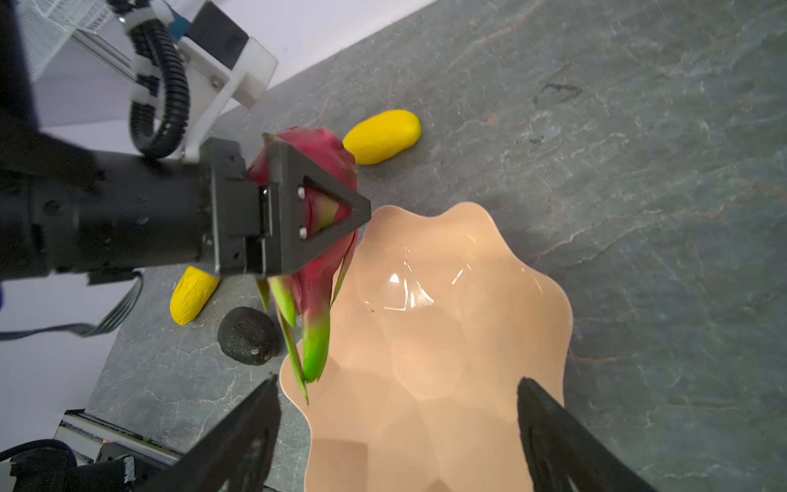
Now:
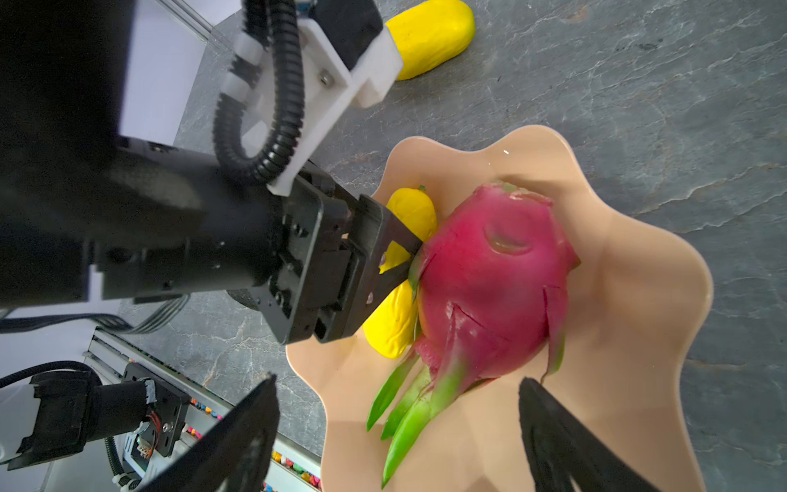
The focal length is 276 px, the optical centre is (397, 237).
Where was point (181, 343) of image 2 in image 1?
[166, 412]
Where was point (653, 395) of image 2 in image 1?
[549, 379]
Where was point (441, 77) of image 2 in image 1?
[400, 161]
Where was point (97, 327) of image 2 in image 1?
[67, 411]
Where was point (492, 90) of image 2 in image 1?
[437, 170]
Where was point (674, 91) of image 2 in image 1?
[554, 170]
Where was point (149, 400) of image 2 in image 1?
[127, 478]
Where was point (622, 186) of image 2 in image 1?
[529, 236]
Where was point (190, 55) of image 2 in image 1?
hidden
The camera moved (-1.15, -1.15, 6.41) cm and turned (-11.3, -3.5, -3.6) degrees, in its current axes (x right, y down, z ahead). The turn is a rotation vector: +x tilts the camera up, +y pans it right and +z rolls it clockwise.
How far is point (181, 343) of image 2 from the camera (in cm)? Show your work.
Match in image 1: (166, 412)
Lens distortion: small, but non-square pixels can throw off triangulation
Depth by eye: about 42.4 cm
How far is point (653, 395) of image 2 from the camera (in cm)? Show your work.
Match in image 1: (549, 379)
Lens distortion: small, but non-square pixels can throw off triangulation
Depth by eye: about 13.0 cm
